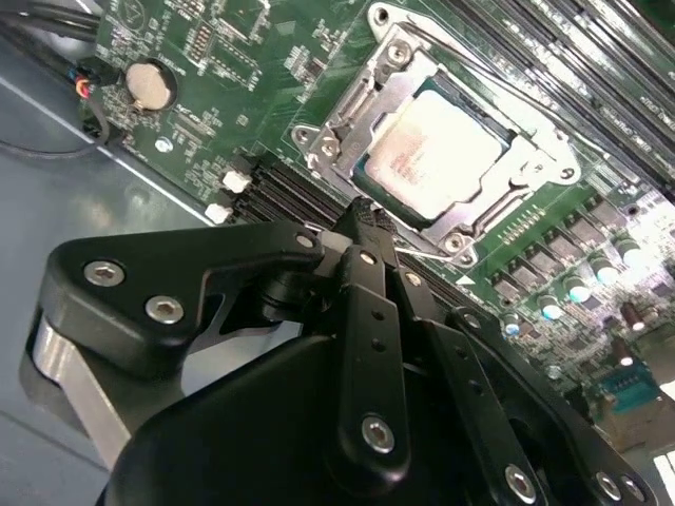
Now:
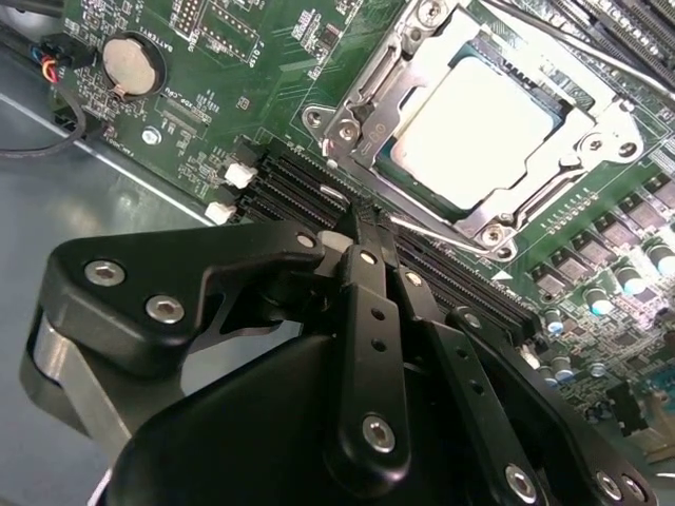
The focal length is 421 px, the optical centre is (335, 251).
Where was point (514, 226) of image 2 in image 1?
[473, 235]
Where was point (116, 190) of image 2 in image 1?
[130, 190]
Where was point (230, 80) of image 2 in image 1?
[232, 101]
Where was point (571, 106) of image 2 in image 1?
[516, 134]
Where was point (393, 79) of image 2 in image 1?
[367, 105]
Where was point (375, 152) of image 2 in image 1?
[352, 166]
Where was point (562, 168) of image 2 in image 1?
[512, 186]
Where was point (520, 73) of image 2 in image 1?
[474, 104]
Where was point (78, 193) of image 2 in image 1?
[98, 190]
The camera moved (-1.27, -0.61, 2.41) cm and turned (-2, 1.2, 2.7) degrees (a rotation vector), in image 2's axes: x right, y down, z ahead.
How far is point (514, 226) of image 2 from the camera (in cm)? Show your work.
In image 1: (473, 235)
Lens distortion: small
Without the rotation = (473, 235) rotated by (2, -1.2, -2.7) degrees = (462, 214)
Disparity in x = 462 - 514 = -52 px
Pixels from centre = 462 - 335 = 127 px
Depth = (focal length * move right - pixels from centre * move ahead) / disparity = (421 * (-1.27) - 127 * 2.41) / (-52) = (-534.67 - 306.07) / (-52) = -840.74 / (-52) = 16.2 cm
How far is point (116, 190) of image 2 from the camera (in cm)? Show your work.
In image 1: (130, 190)
Lens distortion: small
Without the rotation = (130, 190) rotated by (2, -1.2, -2.7) degrees = (115, 184)
Disparity in y = 184 - 190 = -6 px, too small to triangulate
Depth by eye: about 16.8 cm
